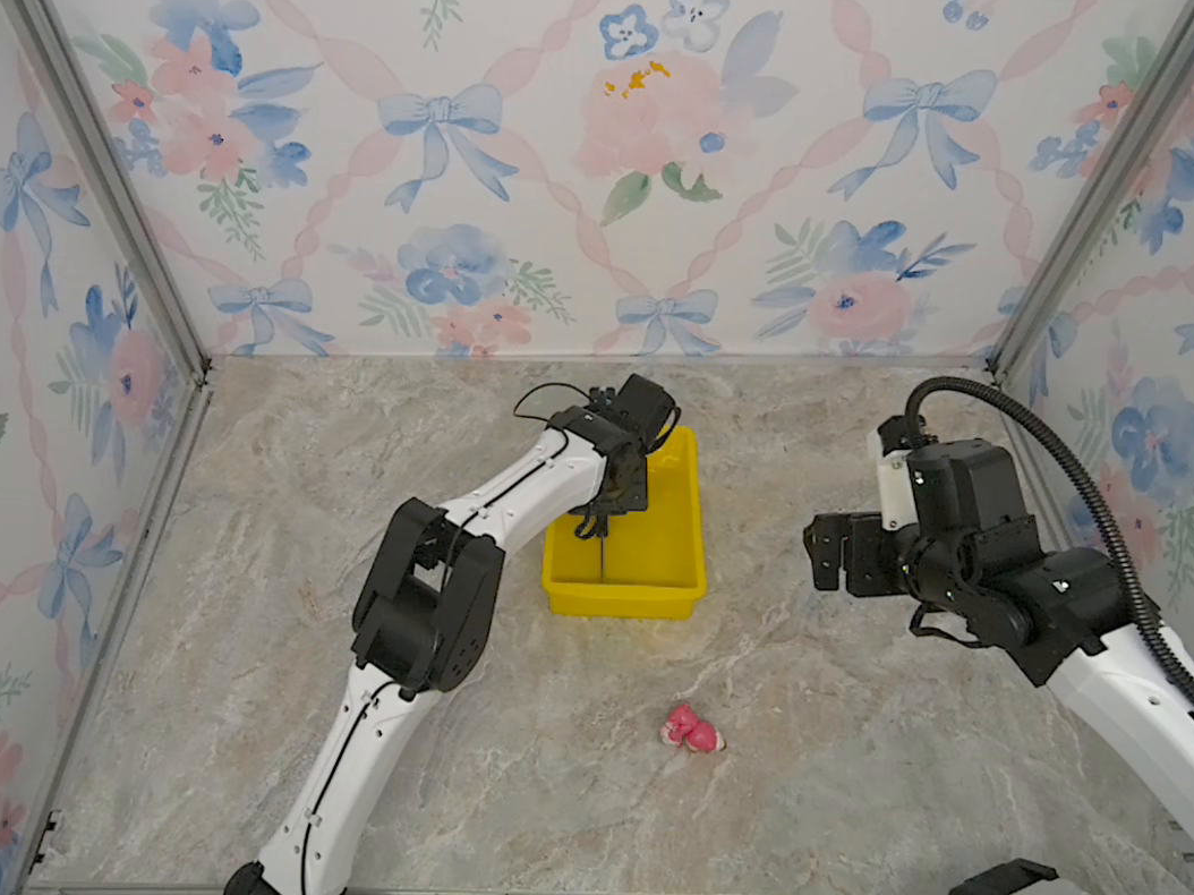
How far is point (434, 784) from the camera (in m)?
0.860
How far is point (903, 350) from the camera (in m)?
1.251
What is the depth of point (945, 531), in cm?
59.1
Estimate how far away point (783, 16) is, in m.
0.893
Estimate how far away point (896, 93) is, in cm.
95.3
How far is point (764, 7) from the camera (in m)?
0.885
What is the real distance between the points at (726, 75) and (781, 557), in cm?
55.8
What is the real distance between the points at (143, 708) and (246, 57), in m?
0.714
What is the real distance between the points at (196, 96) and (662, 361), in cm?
68.9
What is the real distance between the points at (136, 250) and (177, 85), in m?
0.230
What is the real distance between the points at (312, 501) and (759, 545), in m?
0.564
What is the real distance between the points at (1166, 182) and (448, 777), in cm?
101.5
